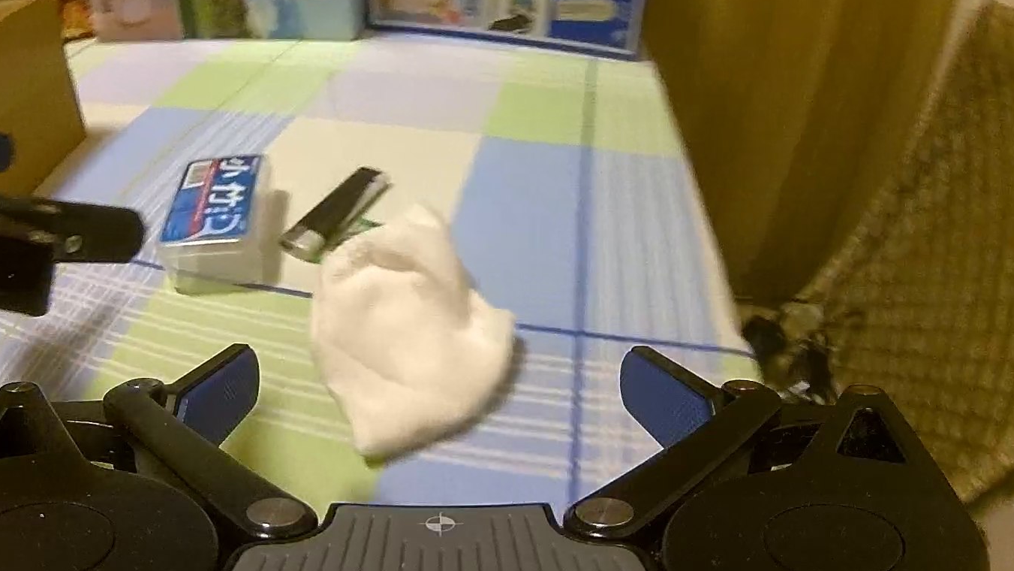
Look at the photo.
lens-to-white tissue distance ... 22 centimeters
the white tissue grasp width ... 8 centimeters
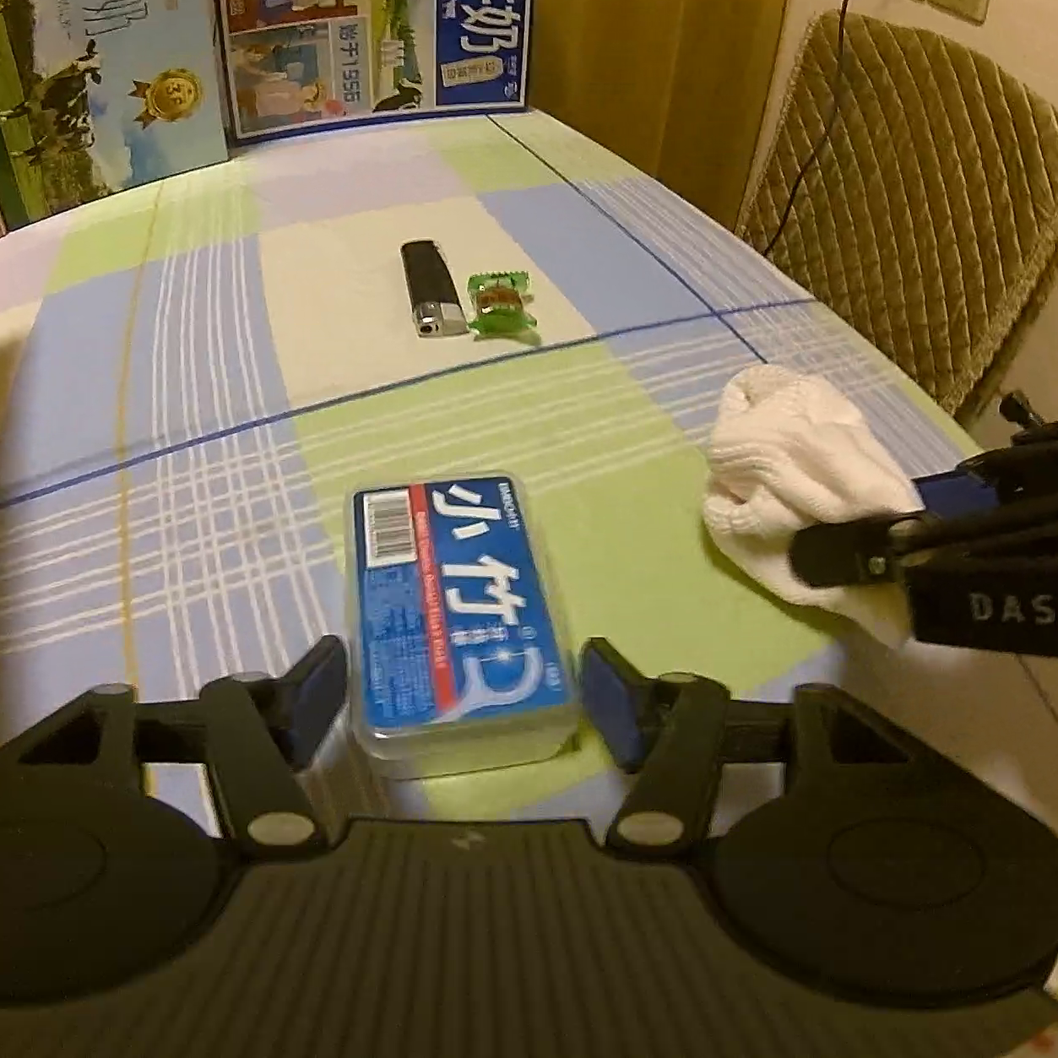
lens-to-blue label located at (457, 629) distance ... 14 centimeters
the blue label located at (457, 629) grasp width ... 4 centimeters
